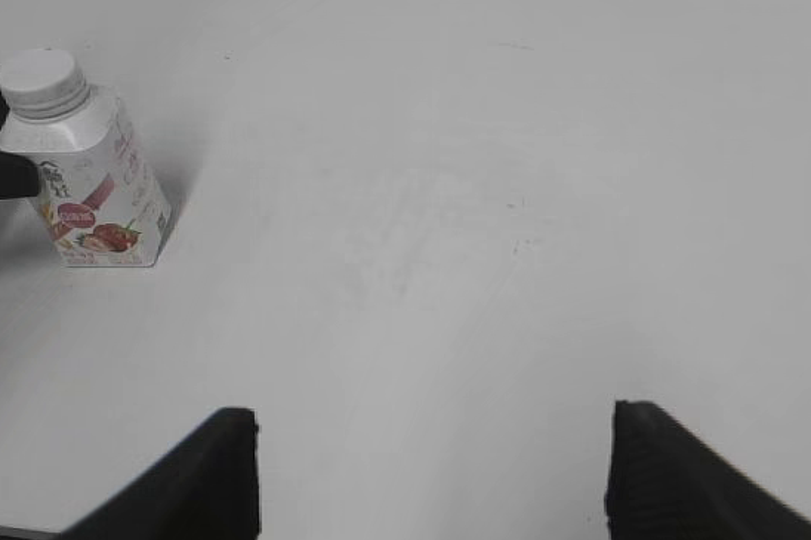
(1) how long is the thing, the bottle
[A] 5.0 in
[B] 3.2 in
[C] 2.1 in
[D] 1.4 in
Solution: A
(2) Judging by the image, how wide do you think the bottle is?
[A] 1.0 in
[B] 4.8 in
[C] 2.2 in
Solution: C
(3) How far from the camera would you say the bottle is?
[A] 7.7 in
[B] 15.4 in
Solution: B
